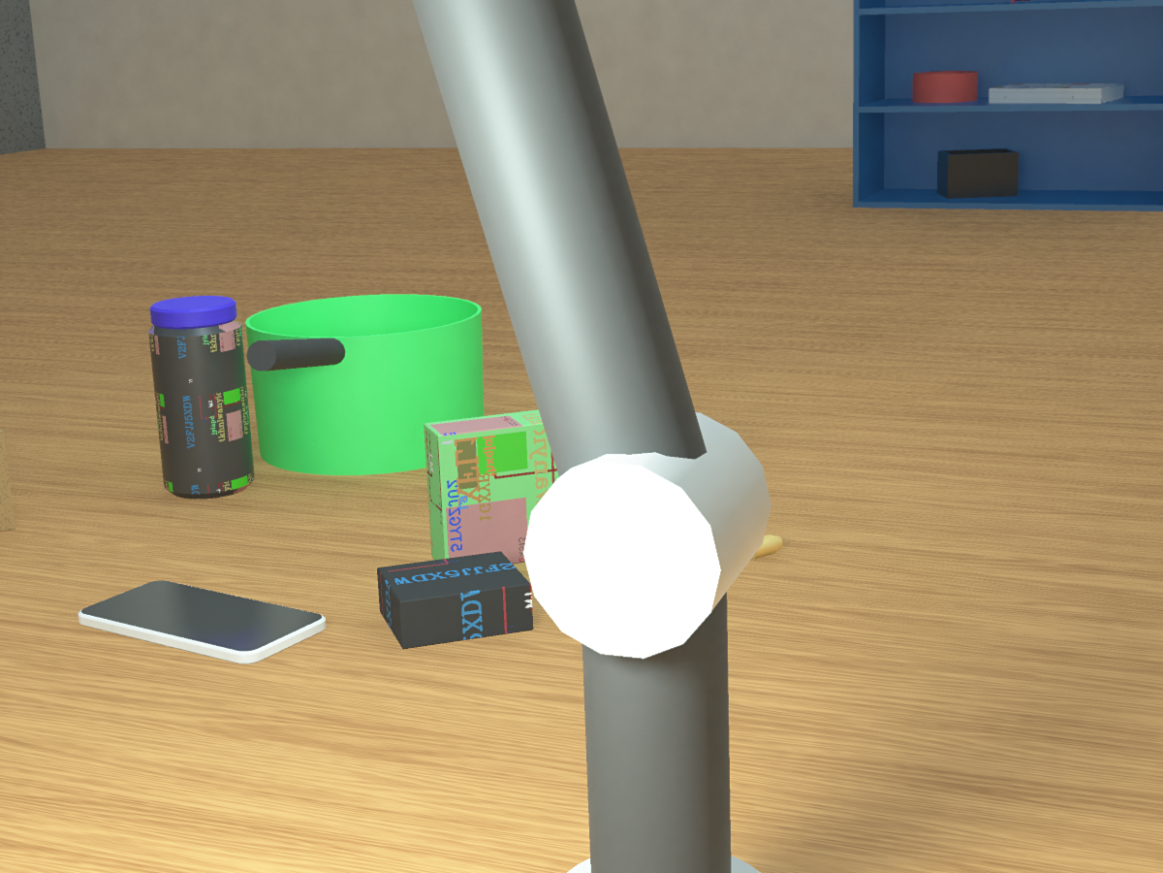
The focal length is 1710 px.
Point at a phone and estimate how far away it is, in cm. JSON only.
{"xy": [203, 621], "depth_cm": 105.4}
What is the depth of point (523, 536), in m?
1.162
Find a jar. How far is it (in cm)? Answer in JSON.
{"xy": [201, 397], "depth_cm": 132.0}
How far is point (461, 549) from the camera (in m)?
1.149
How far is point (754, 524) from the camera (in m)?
0.623
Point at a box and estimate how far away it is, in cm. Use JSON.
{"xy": [455, 599], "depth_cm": 102.1}
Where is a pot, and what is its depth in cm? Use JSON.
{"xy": [361, 379], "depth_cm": 137.6}
